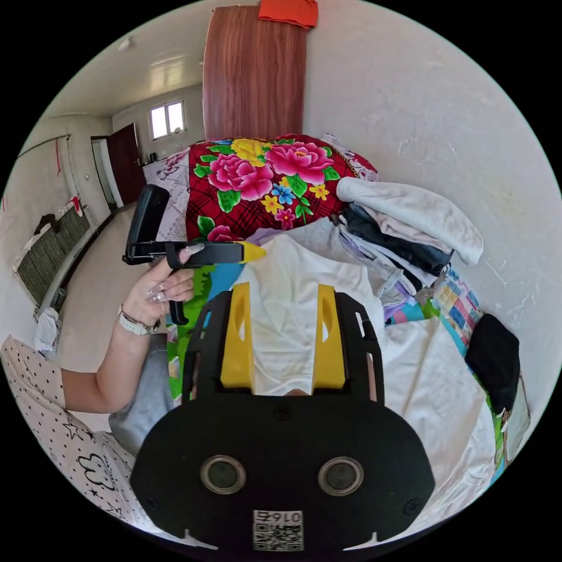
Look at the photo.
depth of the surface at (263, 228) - 49.7 cm
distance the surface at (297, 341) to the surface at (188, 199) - 51.9 cm
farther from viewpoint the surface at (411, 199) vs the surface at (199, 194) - the surface at (199, 194)
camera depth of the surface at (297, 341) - 27.2 cm
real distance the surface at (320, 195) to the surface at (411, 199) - 32.6 cm
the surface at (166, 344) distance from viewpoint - 31.3 cm
